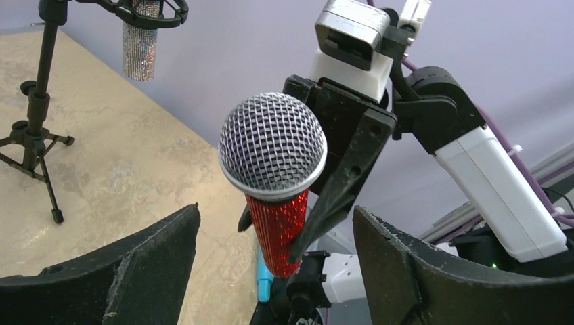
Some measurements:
### What distance is point 404,296 from the camera at (inches)?
3.3 inches

### In the actual world, point 221,212 is how far from point 147,214 (inches)?
5.8 inches

### How far is point 288,51 from where the picture was taken (inches)?
23.6 inches

### Note to self: check how much farther point 221,212 is from the camera than point 95,255. Measure in inches.
20.9 inches

### How much distance separates the camera from point 147,214 (inches)?
20.2 inches

### Please tell me whether point 419,156 or point 411,284 is farther from the camera.
point 419,156

